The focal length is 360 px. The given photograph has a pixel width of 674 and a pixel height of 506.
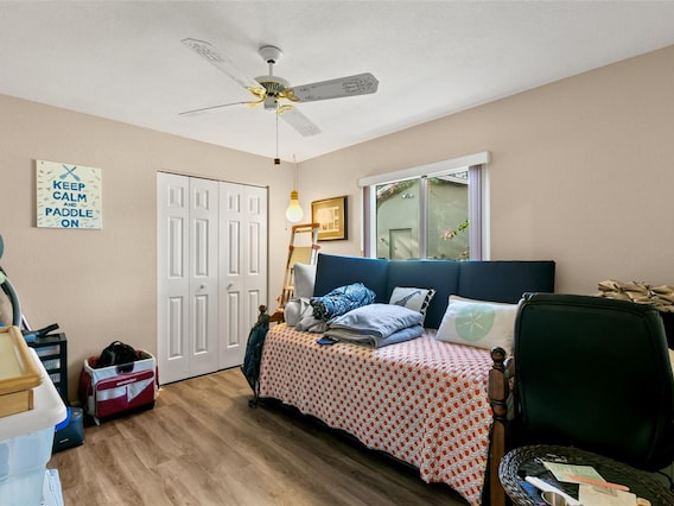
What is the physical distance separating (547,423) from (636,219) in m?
1.53

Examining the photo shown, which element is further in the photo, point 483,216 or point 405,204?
point 405,204

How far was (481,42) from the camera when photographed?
1995 mm

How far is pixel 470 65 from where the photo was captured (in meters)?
2.25

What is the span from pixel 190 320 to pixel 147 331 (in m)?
0.42

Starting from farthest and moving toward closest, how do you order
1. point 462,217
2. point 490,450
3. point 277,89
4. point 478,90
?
point 462,217 → point 478,90 → point 277,89 → point 490,450

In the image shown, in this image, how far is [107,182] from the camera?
3.09m

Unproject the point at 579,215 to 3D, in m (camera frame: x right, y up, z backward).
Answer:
(1.62, 0.25, -2.36)

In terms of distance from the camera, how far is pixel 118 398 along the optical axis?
2762mm

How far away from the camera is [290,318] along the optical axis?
114 inches

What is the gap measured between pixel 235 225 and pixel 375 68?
7.83 ft

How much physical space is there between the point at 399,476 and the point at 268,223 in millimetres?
3051

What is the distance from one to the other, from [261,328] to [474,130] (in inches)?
94.1

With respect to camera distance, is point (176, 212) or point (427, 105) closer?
point (427, 105)

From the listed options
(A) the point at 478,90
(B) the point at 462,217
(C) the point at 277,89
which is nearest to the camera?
(C) the point at 277,89

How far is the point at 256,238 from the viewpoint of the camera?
422 centimetres

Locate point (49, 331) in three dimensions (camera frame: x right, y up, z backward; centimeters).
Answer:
(-214, -59, -269)

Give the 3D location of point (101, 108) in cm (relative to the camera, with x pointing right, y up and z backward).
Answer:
(-189, 116, -289)

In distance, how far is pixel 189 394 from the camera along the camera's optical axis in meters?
3.23

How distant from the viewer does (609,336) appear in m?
1.19

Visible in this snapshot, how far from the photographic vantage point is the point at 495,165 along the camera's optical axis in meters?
2.79

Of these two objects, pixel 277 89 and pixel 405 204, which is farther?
pixel 405 204

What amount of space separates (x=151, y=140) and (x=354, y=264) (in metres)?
2.22
